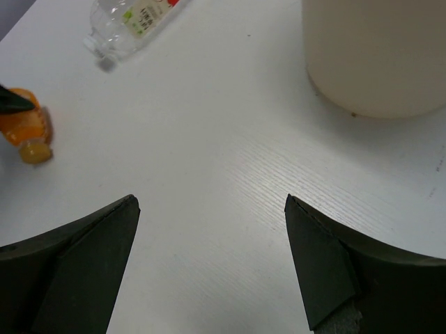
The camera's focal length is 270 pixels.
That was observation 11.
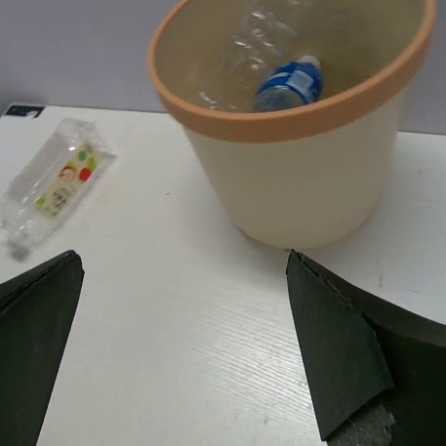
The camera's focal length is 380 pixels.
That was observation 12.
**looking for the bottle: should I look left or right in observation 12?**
right

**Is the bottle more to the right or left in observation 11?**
left

